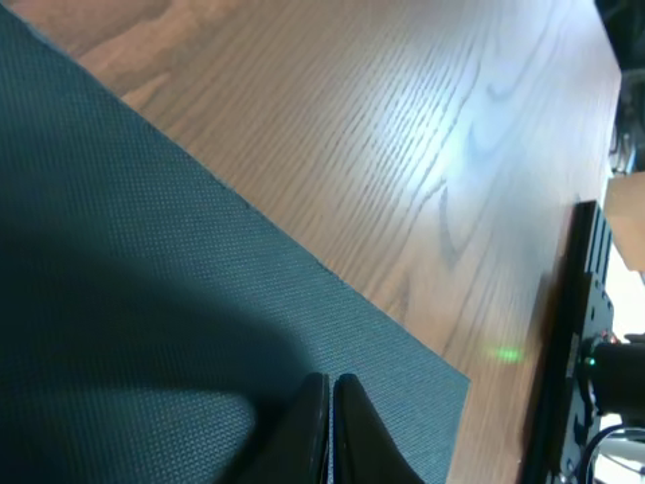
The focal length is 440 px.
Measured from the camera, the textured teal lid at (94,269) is 8 centimetres away.
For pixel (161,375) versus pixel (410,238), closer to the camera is pixel (161,375).
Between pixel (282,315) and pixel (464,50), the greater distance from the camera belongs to pixel (464,50).
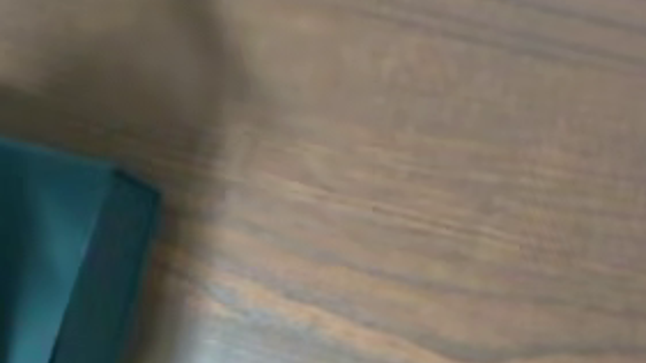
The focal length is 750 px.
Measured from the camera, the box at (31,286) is 36 centimetres away.
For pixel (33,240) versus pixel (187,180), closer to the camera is pixel (33,240).
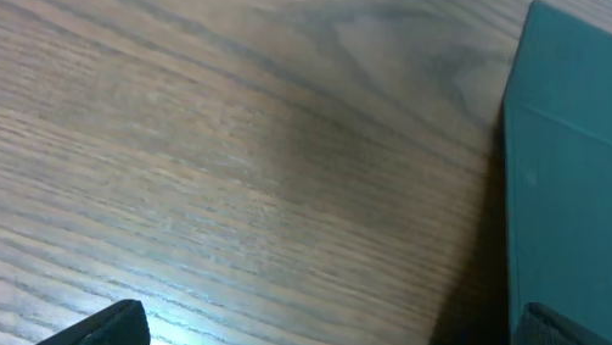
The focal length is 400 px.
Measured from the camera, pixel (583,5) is 27 centimetres away.
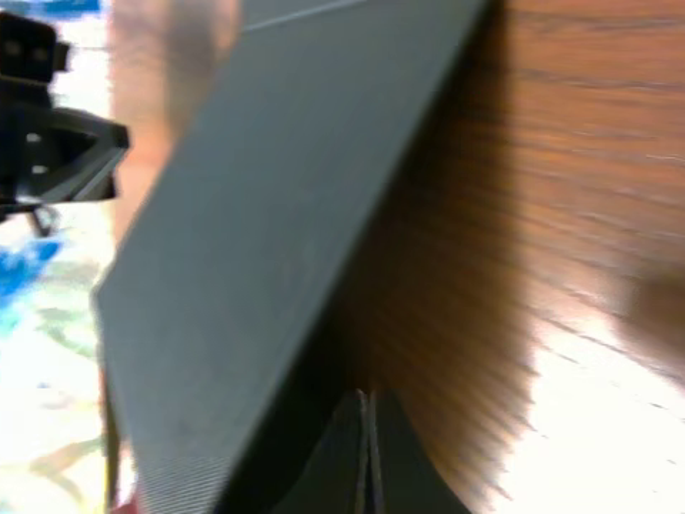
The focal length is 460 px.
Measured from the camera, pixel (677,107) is 8 centimetres away.
